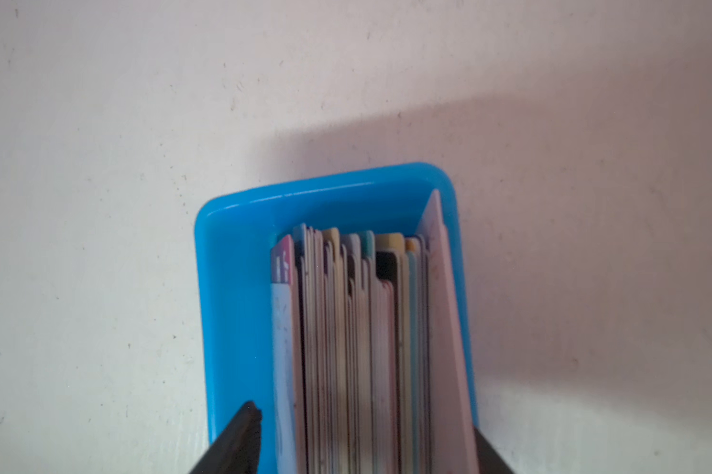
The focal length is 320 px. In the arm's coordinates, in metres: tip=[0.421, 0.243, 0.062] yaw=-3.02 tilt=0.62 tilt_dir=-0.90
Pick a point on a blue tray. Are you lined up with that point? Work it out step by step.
Blue tray: at (268, 205)
Going straight down, the gripper lands at: (379, 366)
Offset right in the picture: about -0.033 m
Offset up in the picture: about 0.062 m
Picture right, in the arm's axes = (cos(yaw), sin(yaw)) = (cos(-3.02), sin(-3.02)) = (-0.993, -0.121)
Picture up, in the arm's axes = (-sin(yaw), cos(yaw)) = (0.121, -0.993)
Move = offset right * picture right + offset up * picture up = -0.033 * (-0.993, -0.121) + 0.062 * (0.121, -0.993) = (0.040, -0.058) m
New position = tip + move = (0.421, 0.243) + (0.040, -0.058) = (0.461, 0.185) m
Length of the move = sqrt(0.040^2 + (-0.058)^2) = 0.070 m
Lined up (within 0.02 m)? 0.070 >= 0.02, so no
